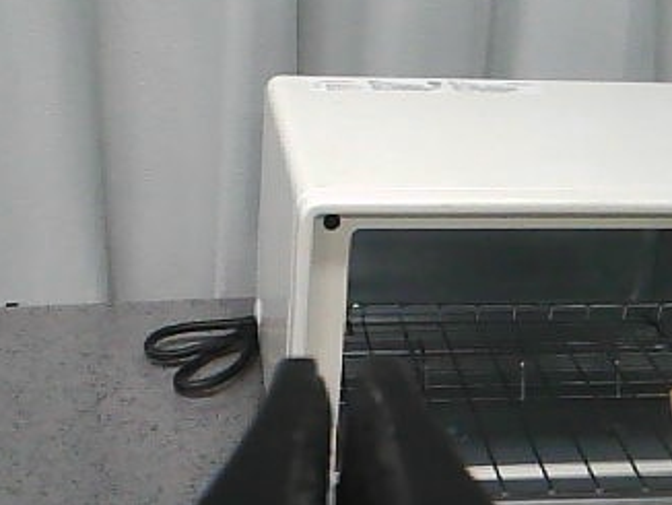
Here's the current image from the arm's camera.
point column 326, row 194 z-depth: 462 millimetres
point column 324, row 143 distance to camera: 524 millimetres
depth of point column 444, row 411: 600 millimetres
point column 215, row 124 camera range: 725 millimetres
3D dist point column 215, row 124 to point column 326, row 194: 283 millimetres
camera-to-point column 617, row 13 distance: 720 millimetres
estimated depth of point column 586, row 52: 733 millimetres
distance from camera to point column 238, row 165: 731 millimetres
